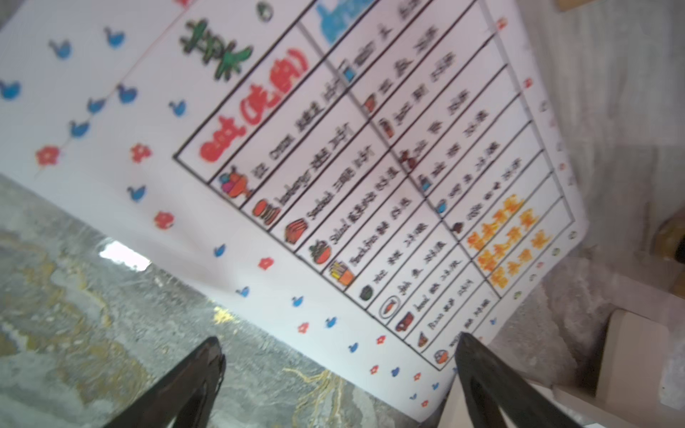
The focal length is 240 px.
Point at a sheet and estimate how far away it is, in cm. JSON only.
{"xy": [319, 152], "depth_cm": 11.3}
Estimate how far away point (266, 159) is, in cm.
10.6
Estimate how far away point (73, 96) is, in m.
0.081
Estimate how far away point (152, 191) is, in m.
0.096
